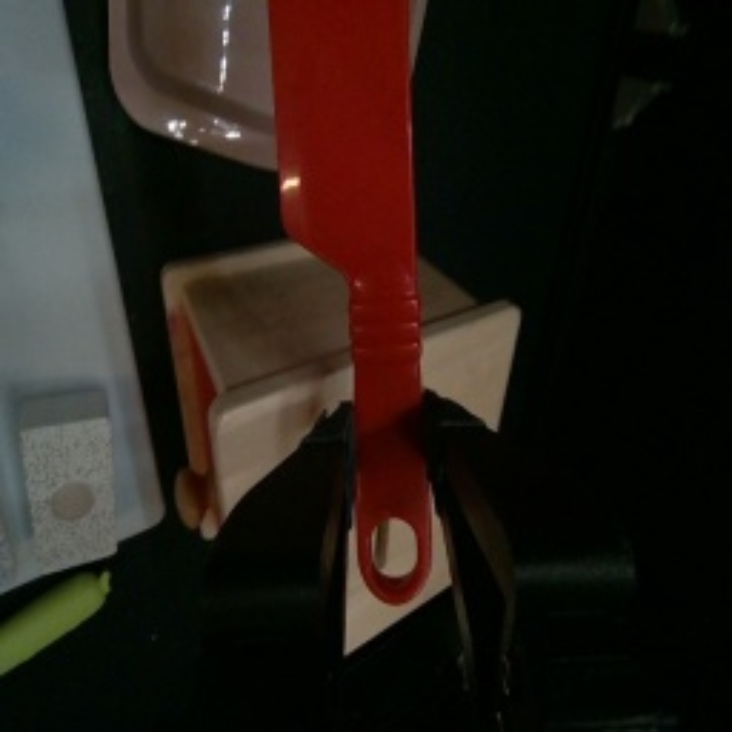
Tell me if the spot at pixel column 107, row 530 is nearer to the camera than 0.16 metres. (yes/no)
no
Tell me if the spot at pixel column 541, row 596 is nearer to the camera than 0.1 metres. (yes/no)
yes
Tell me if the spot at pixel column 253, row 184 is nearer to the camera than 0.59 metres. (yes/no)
yes
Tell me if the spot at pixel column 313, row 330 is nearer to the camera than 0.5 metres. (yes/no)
yes
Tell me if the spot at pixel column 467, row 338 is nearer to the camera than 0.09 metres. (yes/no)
no
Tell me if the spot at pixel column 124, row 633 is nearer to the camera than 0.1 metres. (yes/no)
no
